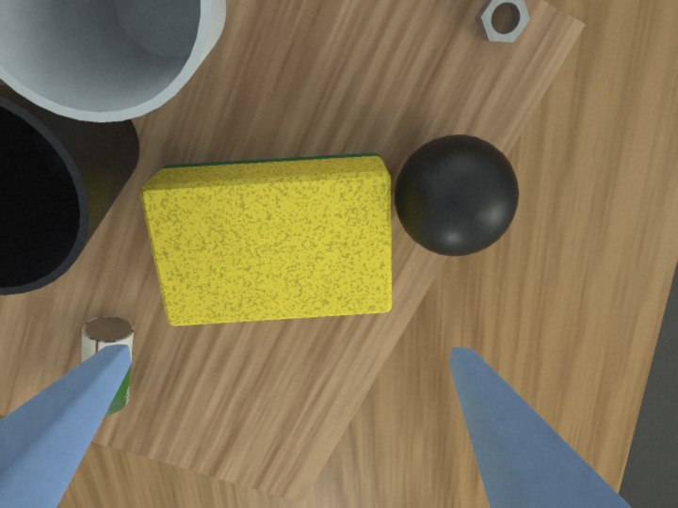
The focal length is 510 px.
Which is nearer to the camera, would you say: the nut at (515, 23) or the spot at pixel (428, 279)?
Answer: Closer: the nut at (515, 23)
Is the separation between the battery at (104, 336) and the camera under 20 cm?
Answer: No.
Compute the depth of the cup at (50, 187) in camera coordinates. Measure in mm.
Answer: Approximately 247 mm.
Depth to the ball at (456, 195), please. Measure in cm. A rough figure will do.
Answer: 21 cm, roughly.
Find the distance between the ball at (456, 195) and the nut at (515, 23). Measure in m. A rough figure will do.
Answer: Estimated: 0.09 m.
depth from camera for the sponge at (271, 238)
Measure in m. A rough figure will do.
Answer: 0.24 m or so.
